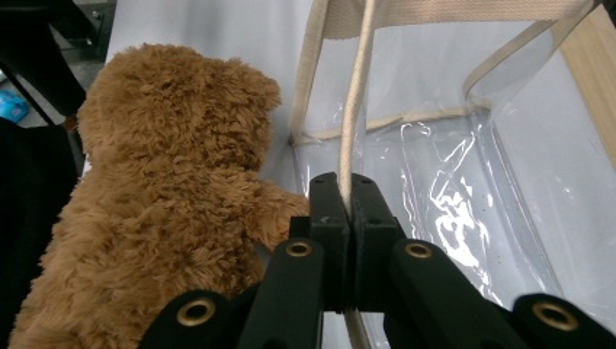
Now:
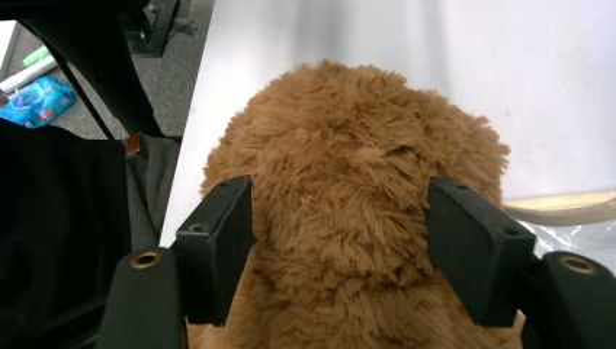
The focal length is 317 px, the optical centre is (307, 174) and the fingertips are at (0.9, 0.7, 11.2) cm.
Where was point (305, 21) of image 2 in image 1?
[192, 19]
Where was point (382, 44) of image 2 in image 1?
[250, 36]
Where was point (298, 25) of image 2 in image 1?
[186, 22]
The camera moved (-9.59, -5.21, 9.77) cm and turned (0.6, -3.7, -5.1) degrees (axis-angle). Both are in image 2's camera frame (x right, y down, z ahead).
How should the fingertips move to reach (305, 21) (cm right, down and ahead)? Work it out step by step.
Same point in image 1: (192, 19)
Lens distortion: small
With the camera's turn undone = (192, 19) rotated by (-0.6, 3.7, 5.1) degrees = (229, 18)
Disparity in x = 229 − 305 = -76 px
Pixels from centre = 229 − 307 = -78 px
Depth = (focal length × move right − pixels from centre × move ahead) / disparity = (317 × (-9.59) − (-78) × 9.77) / (-76) = (-3040.03 − (-762.06)) / (-76) = -2277.97 / (-76) = 30.0 cm
Right of the camera = (x − centre x) × depth / focal length = (305 − 307) × 30.0 / 317 = -0.2 cm
Down from the camera = (y − centre y) × depth / focal length = (21 − 174) × 30.0 / 317 = -14.5 cm
Offset = (right, down, depth) − fingertips = (-0.2, -14.5, 30.0) − (0.9, 0.7, 11.2) = (-1.1, -15.2, 18.8) cm
Would closing now pinch that exact spot? no
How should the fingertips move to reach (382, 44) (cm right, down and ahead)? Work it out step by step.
Same point in image 1: (250, 36)
Lens distortion: small
With the camera's turn undone = (250, 36) rotated by (-0.6, 3.7, 5.1) degrees = (283, 37)
Disparity in x = 283 − 382 = -99 px
Pixels from centre = 283 − 307 = -24 px
Depth = (focal length × move right − pixels from centre × move ahead) / disparity = (317 × (-9.59) − (-24) × 9.77) / (-99) = (-3040.03 − (-234.48)) / (-99) = -2805.55 / (-99) = 28.3 cm
Right of the camera = (x − centre x) × depth / focal length = (382 − 307) × 28.3 / 317 = 6.7 cm
Down from the camera = (y − centre y) × depth / focal length = (44 − 174) × 28.3 / 317 = -11.6 cm
Offset = (right, down, depth) − fingertips = (6.7, -11.6, 28.3) − (0.9, 0.7, 11.2) = (5.8, -12.3, 17.1) cm
Would closing now pinch that exact spot? no
